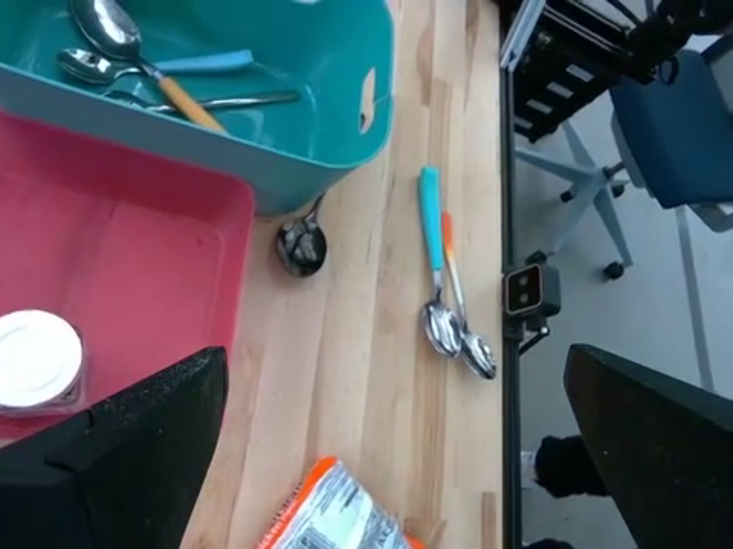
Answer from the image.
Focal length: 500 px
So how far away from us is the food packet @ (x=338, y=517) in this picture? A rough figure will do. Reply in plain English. Approximately 330 mm.
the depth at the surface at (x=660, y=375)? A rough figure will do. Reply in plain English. That's 89 mm.
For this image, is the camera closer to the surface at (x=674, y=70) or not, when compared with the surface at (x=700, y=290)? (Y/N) Y
